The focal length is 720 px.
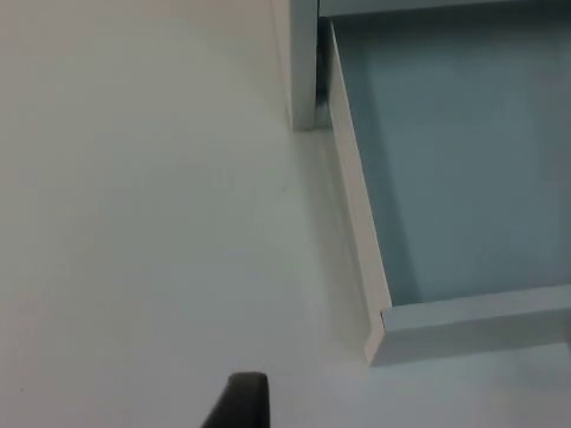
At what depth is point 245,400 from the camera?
0.104m

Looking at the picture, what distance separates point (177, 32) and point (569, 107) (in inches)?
10.80

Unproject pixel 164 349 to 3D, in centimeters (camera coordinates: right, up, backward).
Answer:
(-6.6, -7.5, -39.7)

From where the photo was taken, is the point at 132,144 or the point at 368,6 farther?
the point at 132,144

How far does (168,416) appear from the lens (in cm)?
37.8

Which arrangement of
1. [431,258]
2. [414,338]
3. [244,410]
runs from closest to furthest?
[244,410], [414,338], [431,258]

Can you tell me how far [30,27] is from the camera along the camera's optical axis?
1.726 feet

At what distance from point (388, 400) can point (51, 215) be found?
0.229m

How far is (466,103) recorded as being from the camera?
0.478 metres

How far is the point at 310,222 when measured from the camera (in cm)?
43.9

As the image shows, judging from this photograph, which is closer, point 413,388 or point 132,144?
point 413,388

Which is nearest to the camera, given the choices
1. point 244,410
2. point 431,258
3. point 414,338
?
point 244,410

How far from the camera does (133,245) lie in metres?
0.432

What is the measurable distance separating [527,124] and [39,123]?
12.57 inches

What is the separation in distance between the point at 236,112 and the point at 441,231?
157mm

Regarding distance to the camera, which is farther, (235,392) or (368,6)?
(368,6)

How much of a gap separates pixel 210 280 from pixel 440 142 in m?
0.173

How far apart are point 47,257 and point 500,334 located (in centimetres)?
25.8

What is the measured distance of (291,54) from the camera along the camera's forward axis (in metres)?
0.421

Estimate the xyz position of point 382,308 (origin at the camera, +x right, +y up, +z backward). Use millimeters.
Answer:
(48, -47, -356)

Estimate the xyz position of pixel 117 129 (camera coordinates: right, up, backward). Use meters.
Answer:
(-0.111, 0.056, -0.478)

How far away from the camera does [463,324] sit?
341 mm

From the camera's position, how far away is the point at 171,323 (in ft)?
1.330
